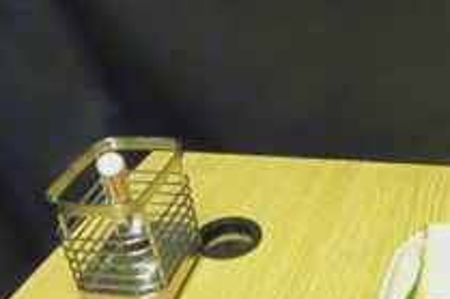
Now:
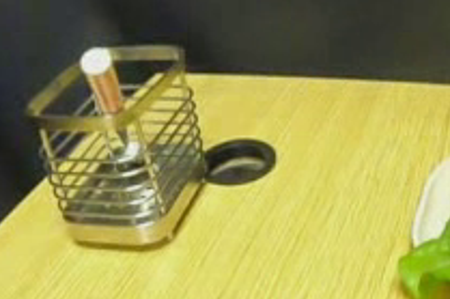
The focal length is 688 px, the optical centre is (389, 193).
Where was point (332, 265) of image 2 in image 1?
out of view
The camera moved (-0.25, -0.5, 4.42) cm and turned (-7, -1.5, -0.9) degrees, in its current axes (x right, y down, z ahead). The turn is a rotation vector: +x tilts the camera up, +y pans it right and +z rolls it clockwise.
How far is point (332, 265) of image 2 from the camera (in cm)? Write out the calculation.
In image 1: out of view, so can't triangulate
Depth ≈ 43.0 cm
